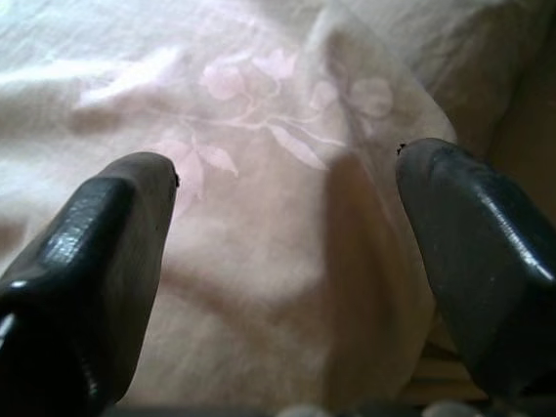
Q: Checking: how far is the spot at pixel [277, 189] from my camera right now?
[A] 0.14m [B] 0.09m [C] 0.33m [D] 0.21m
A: [A]
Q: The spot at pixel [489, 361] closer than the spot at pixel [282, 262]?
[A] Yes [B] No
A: [A]
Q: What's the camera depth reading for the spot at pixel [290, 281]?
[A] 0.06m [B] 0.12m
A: [B]
